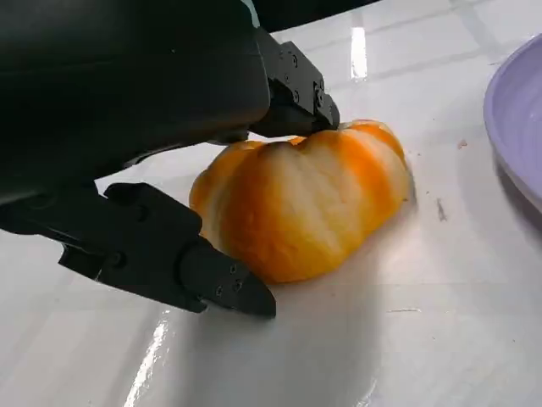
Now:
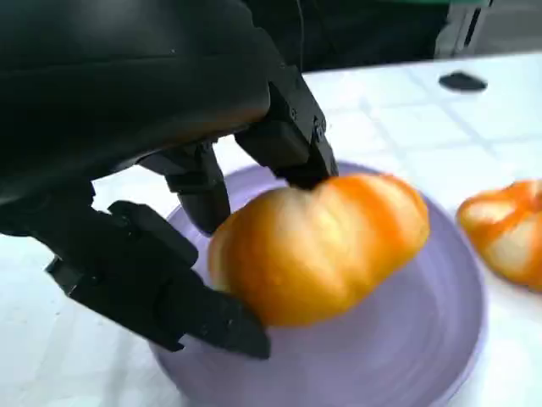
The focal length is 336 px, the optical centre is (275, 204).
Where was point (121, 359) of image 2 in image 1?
[474, 280]
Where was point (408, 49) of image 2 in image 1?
out of view
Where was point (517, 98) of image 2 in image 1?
out of view
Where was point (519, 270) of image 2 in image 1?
out of view
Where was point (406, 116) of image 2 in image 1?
out of view
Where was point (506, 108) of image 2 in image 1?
out of view
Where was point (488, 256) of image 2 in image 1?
out of view
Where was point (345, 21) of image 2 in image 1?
out of view
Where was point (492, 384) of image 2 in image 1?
out of view
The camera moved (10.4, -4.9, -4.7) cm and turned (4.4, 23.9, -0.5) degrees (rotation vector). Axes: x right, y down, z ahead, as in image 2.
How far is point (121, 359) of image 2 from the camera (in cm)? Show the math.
Match in image 1: (474, 280)
Lens distortion: small
Corrected for the turn = (474, 280) rotated by (-4.4, -23.9, 0.5) degrees = (316, 297)
Shift in x = 316 - 121 = 195 px
Pixels from centre = 316 - 275 = 41 px
Depth = (focal length · move right - pixels from centre · move ahead) / shift = (336 · 10.4 - 41 · (-4.7)) / 195 = (3494.4 - (-192.7)) / 195 = 3687.1 / 195 = 18.9 cm
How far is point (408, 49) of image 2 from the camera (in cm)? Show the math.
Match in image 1: out of view, so can't triangulate
Estimated depth ≈ 63.0 cm
